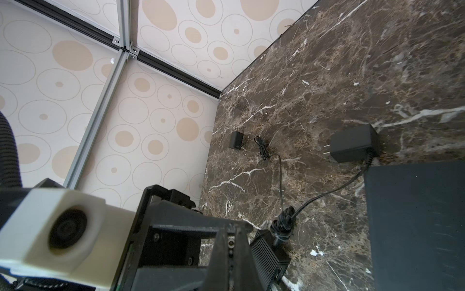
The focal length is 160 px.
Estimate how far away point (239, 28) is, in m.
0.520
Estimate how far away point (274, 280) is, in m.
0.268
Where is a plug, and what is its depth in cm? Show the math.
Position in the image: (356, 141)
Opposite edges: (346, 129), (354, 160)
Apparent size = sqrt((354 - 346)^2 + (160 - 129)^2) = 32 px
Physical size: about 4.1 cm
Depth = focal length * physical size / apparent size = 160 * 4.1 / 32 = 20.5 cm
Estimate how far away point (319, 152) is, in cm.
27.8
